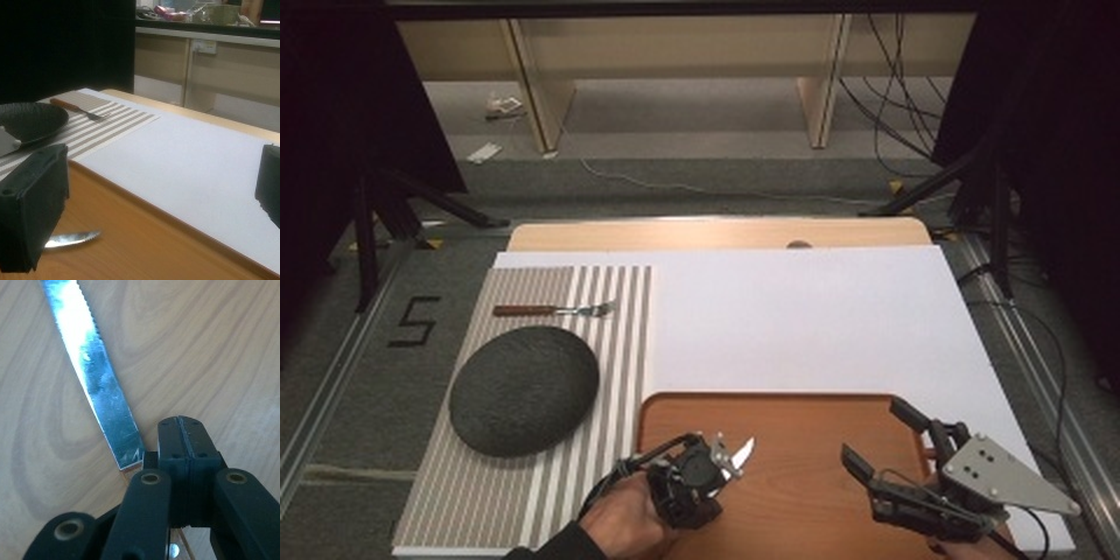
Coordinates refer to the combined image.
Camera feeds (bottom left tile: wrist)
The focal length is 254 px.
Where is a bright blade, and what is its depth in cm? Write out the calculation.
Position in the image: (93, 373)
Edges: (78, 377), (110, 364)
Apparent size = √((110 − 78)² + (377 − 364)²) = 35 px
Real size ≈ 1.4 cm
Distance from the camera = focal length × real size ÷ apparent size = 254 × 1.4 ÷ 35 = 10.2 cm
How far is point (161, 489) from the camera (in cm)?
6.3
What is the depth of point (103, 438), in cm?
11.0
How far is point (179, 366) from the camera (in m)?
0.12
